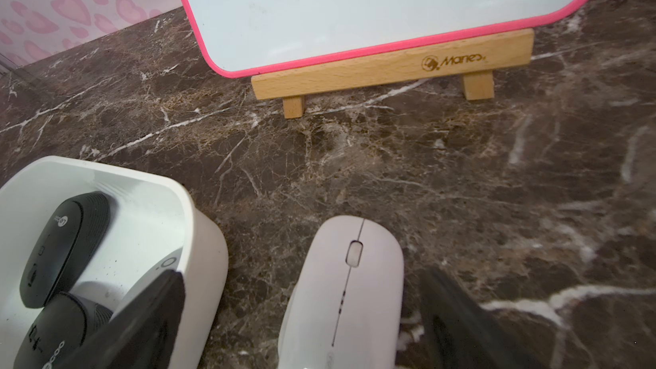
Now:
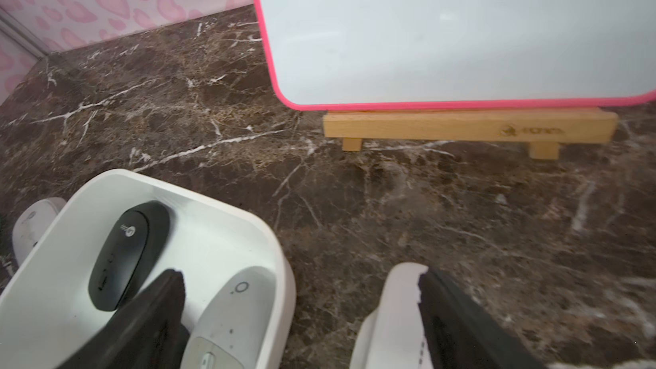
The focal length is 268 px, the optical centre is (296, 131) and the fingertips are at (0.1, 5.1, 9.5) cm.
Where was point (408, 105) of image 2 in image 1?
[336, 56]
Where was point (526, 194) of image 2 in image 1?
[463, 135]
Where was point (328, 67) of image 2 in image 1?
[252, 26]
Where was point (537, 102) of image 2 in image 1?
[458, 33]
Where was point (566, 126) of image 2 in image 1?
[485, 51]
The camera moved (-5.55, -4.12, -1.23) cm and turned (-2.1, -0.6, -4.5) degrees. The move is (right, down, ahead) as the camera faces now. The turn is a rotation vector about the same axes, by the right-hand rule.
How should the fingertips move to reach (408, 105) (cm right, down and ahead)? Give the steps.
Same point in image 1: (336, 56)
Lens distortion: small
With the camera's turn undone = (336, 56) rotated by (2.1, 0.6, 4.5) degrees = (346, 49)
Shift in x = 346 − 408 = -62 px
Pixels from centre = 346 − 296 = 50 px
Depth = (focal length × move right − pixels from centre × move ahead) / shift = (268 × (-5.55) − 50 × (-1.23)) / (-62) = (-1487.4 − (-61.5)) / (-62) = -1425.9 / (-62) = 23.0 cm
Right of the camera = (x − centre x) × depth / focal length = (408 − 296) × 23.0 / 268 = 9.6 cm
Down from the camera = (y − centre y) × depth / focal length = (105 − 131) × 23.0 / 268 = -2.2 cm
Offset = (right, down, depth) − fingertips = (9.6, -2.2, 23.0) − (0.1, 5.1, 9.5) = (9.5, -7.3, 13.5) cm
Between the fingers? no
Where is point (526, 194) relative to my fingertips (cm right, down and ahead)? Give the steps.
Same point in image 1: (463, 135)
Lens distortion: small
With the camera's turn undone = (463, 135) rotated by (2.1, 0.6, 4.5) degrees = (466, 138)
Shift in x = 466 − 526 = -60 px
Pixels from centre = 466 − 296 = 170 px
Depth = (focal length × move right − pixels from centre × move ahead) / shift = (268 × (-5.55) − 170 × (-1.23)) / (-60) = (-1487.4 − (-209.1)) / (-60) = -1278.3 / (-60) = 21.3 cm
Right of the camera ≈ 18.3 cm
Down from the camera ≈ 4.6 cm
Offset = (right, down, depth) − fingertips = (18.3, 4.6, 21.3) − (0.1, 5.1, 9.5) = (18.2, -0.5, 11.8) cm
Between the fingers? no
